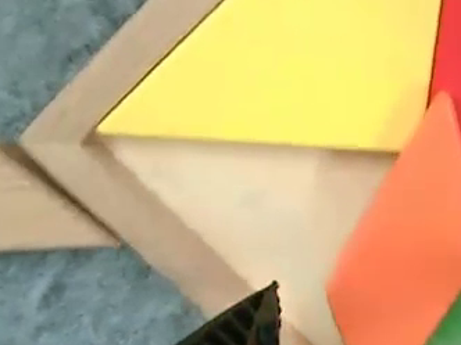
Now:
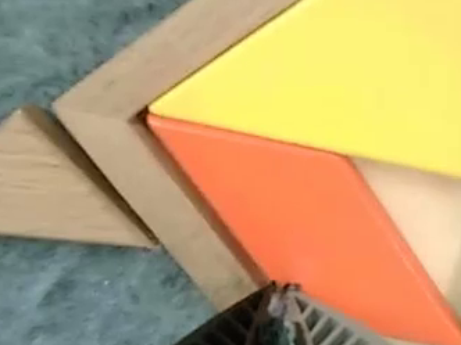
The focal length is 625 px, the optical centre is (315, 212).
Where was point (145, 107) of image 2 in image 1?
[93, 129]
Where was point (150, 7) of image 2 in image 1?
[87, 47]
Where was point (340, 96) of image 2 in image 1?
[248, 97]
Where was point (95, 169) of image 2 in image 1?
[64, 186]
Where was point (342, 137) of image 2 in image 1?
[256, 131]
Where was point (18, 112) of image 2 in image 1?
out of view
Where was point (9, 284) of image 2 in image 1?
[13, 293]
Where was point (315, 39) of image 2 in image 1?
[218, 54]
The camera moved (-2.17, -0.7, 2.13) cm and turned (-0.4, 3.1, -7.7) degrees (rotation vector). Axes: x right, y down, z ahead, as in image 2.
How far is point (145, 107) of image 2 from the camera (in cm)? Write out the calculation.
Match in image 1: (93, 129)
Lens distortion: small
With the camera's turn undone = (93, 129) rotated by (0.4, -3.1, 7.7) degrees = (68, 91)
Shift in x = 68 - 145 = -77 px
Pixels from centre = 68 - 315 = -247 px
Depth = (focal length * move right - pixels from centre * move ahead) / shift = (625 * (-2.17) - (-247) * 2.13) / (-77) = (-1356.25 - (-526.11)) / (-77) = -830.14 / (-77) = 10.8 cm
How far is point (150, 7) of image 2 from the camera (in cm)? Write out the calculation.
Match in image 1: (87, 47)
Lens distortion: small
With the camera's turn undone = (87, 47) rotated by (0.4, -3.1, 7.7) degrees = (73, 7)
Shift in x = 73 - 150 = -77 px
Pixels from centre = 73 - 315 = -242 px
Depth = (focal length * move right - pixels from centre * move ahead) / shift = (625 * (-2.17) - (-242) * 2.13) / (-77) = (-1356.25 - (-515.46)) / (-77) = -840.79 / (-77) = 10.9 cm
